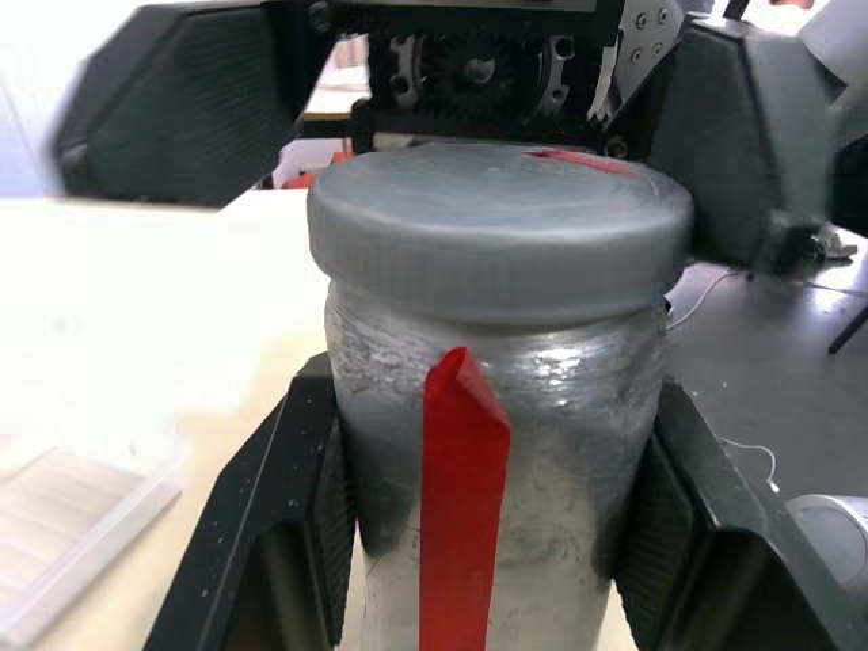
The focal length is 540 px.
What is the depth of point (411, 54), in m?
0.11
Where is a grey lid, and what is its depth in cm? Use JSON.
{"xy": [483, 233], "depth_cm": 5.3}
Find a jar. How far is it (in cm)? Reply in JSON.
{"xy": [525, 257], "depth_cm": 5.3}
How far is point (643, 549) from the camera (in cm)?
7.0
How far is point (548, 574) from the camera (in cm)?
6.9
